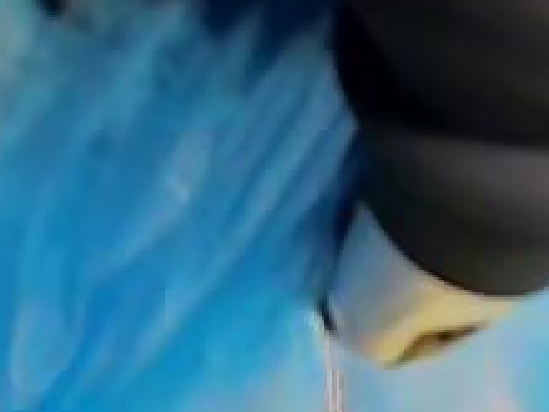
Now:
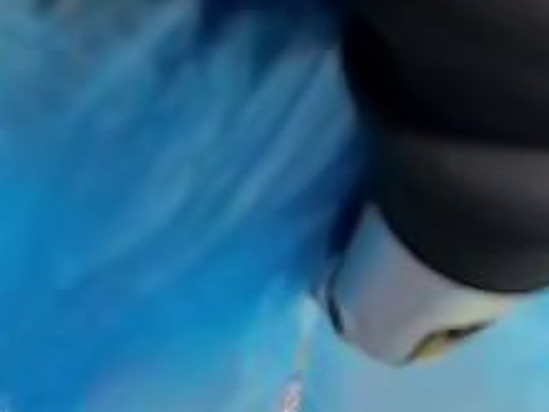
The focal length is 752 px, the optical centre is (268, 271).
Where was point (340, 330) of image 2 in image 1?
on the gripper
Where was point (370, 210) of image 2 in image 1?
on the gripper
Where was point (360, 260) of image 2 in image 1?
on the gripper
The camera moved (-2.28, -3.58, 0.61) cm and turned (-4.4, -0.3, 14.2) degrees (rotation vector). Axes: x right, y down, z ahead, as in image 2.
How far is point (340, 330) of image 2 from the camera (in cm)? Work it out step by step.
In image 1: it moves with the camera, so can't triangulate
Estimated depth ≈ 9.3 cm
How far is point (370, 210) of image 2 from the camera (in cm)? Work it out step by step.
In image 1: it moves with the camera, so can't triangulate
Estimated depth ≈ 7.8 cm
